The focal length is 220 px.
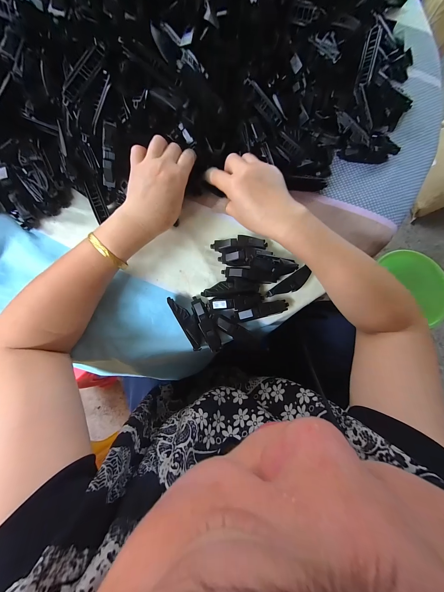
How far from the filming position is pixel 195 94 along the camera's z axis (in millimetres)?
276

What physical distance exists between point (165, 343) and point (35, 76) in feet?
1.168

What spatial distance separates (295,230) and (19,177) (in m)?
0.375

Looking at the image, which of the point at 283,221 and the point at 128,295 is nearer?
the point at 283,221

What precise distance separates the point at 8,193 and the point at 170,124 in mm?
234

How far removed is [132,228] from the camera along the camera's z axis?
0.246 m

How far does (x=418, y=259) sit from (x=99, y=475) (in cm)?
119.7

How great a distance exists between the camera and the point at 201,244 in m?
0.321

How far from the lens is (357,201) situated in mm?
354

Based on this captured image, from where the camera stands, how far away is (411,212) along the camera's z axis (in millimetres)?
1276

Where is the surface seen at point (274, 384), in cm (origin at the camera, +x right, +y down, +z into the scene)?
(8.2, 13.8, 33.8)

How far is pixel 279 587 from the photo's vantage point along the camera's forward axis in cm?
7.3

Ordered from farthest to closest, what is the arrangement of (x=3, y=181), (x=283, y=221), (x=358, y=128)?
(x=358, y=128), (x=3, y=181), (x=283, y=221)

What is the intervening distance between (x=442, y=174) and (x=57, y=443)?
175.7cm

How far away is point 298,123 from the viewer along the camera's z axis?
1.101 feet

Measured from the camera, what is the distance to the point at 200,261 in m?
0.318

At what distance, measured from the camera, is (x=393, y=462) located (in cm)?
18.2

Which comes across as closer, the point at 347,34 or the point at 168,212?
the point at 168,212

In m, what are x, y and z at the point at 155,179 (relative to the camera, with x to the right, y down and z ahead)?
(-0.077, -0.135, 0.251)

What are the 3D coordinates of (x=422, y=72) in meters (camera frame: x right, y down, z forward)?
(0.383, -0.426, 0.414)

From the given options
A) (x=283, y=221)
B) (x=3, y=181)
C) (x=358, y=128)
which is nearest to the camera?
(x=283, y=221)

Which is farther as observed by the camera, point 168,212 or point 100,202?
point 100,202

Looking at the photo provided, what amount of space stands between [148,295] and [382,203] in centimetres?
39.6
